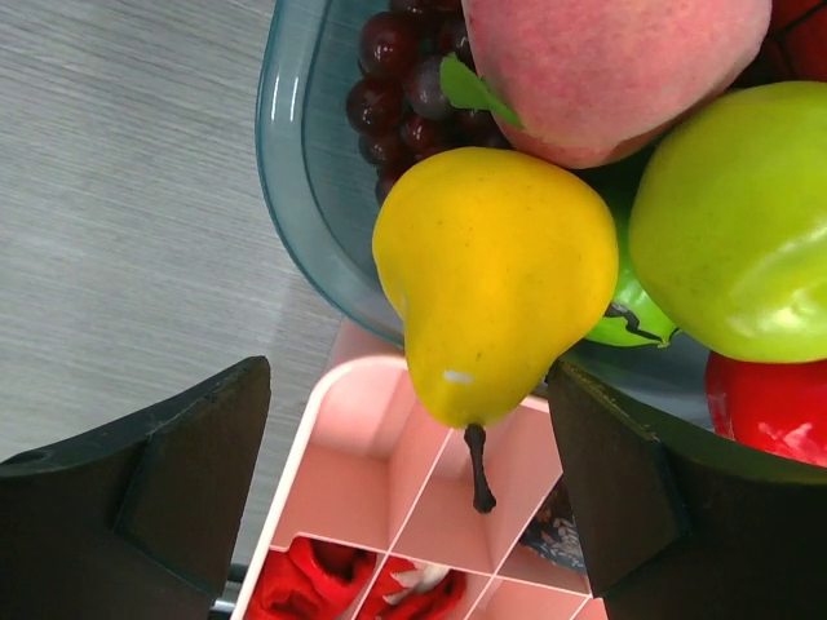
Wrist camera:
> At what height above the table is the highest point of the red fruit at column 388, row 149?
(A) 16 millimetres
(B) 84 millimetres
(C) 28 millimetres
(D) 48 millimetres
D
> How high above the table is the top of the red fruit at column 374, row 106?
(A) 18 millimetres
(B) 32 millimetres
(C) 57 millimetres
C
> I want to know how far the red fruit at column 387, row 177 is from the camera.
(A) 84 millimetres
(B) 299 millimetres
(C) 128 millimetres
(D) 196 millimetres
D
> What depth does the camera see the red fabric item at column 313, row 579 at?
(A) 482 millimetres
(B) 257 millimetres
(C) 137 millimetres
B
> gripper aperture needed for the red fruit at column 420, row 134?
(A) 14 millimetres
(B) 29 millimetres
A
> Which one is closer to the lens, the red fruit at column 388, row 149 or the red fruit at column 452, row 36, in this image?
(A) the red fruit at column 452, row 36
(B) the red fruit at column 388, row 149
A
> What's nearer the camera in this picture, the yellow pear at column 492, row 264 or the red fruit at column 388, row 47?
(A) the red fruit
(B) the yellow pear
B
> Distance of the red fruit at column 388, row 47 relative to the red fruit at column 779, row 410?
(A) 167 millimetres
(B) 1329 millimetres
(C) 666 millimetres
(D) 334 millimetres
A
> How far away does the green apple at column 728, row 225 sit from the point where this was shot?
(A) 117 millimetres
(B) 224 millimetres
A
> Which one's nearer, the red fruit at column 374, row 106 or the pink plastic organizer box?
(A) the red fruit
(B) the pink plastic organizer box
A
